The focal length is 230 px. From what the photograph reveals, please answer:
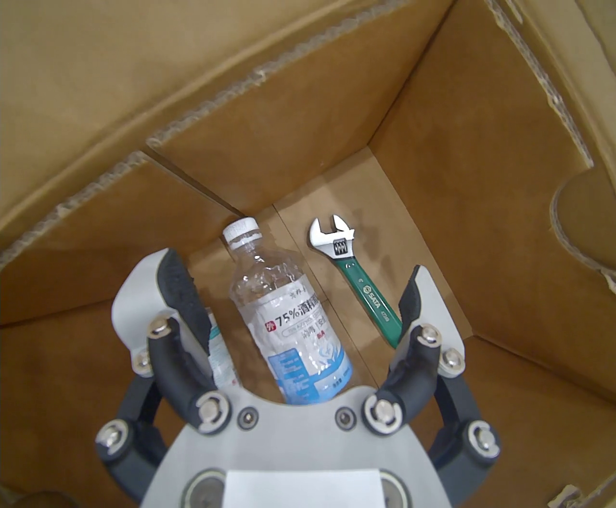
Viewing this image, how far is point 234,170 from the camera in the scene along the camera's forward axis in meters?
0.130

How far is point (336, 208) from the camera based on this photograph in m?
0.232

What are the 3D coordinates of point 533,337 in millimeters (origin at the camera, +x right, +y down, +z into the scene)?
(169, 59, 154)

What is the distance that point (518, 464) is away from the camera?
115 millimetres

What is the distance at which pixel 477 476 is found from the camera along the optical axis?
0.169 feet

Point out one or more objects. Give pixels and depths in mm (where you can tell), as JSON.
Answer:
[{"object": "adjustable wrench", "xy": [355, 280], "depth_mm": 221}, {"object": "small white packet", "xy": [219, 350], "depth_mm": 204}, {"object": "clear plastic bottle", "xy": [292, 322]}]

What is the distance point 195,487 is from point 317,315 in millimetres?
132

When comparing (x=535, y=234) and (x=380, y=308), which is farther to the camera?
(x=380, y=308)

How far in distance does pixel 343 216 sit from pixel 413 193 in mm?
67

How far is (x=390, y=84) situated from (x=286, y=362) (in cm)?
19.6

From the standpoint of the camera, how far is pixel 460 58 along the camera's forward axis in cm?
10.6

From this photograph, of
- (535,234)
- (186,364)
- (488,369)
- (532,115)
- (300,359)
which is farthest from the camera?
(488,369)

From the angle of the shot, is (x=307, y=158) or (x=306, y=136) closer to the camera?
(x=306, y=136)

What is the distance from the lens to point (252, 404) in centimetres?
5.9

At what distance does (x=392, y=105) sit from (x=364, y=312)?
183 mm

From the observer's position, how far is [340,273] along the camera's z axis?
9.16 inches

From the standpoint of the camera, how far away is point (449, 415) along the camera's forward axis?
72 mm

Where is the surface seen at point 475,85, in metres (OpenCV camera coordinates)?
(0.088, -0.085, 0.107)
